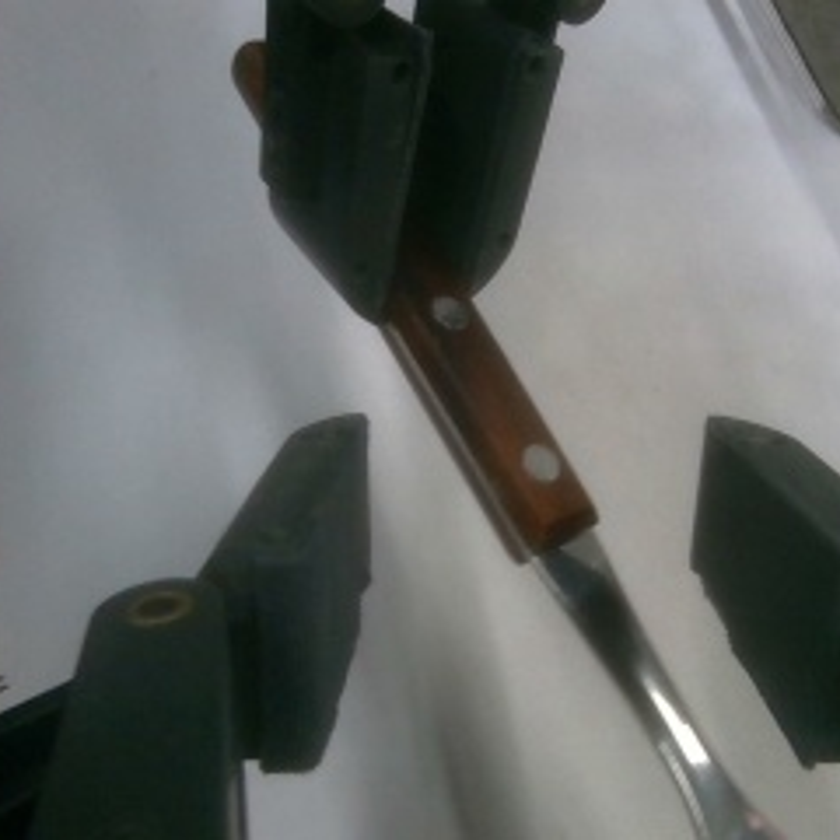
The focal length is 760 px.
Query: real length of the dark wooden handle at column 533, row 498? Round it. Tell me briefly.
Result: 5cm, roughly.
